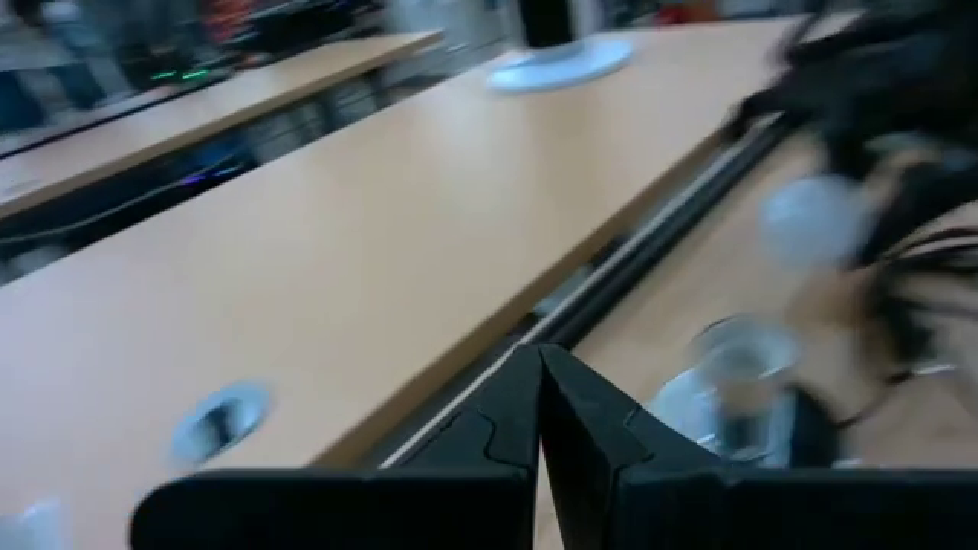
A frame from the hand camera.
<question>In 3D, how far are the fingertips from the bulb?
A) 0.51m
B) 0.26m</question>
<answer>B) 0.26m</answer>
